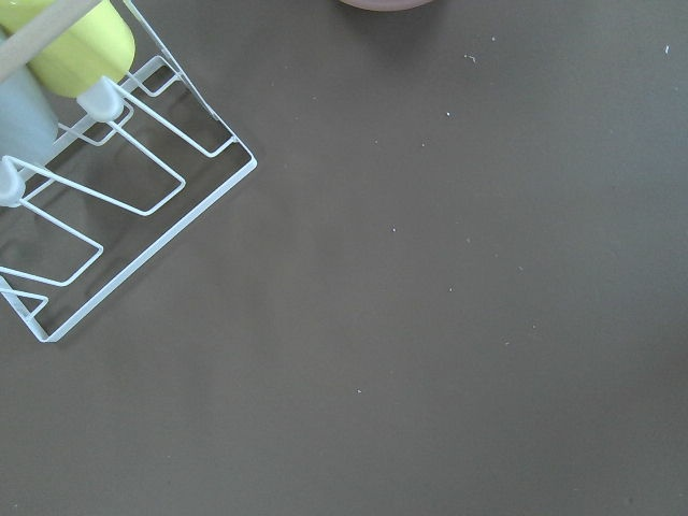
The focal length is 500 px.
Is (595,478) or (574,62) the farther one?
(574,62)

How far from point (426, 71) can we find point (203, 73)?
19.4 cm

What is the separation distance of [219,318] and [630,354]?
32.4 cm

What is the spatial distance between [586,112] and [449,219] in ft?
0.483

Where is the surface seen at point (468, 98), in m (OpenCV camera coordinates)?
(0.105, -0.138, 0.424)

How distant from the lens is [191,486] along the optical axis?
1.269ft

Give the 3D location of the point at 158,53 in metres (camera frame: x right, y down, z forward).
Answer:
(-0.165, -0.184, 0.442)

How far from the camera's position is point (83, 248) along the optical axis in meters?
0.420

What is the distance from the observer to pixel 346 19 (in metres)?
0.441

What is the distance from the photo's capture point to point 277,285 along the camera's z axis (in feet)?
1.338

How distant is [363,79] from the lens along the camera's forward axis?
1.415 ft

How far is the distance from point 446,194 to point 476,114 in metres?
0.074

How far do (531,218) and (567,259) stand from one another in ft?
0.140

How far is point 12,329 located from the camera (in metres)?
0.413

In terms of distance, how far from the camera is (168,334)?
0.406 m

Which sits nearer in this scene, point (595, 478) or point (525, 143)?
point (595, 478)

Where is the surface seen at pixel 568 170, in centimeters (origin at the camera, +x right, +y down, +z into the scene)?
(18.3, -7.4, 41.0)

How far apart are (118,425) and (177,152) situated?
229 mm

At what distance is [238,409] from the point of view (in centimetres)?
39.4

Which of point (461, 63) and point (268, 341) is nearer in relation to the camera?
point (268, 341)

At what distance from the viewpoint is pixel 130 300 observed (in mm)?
412
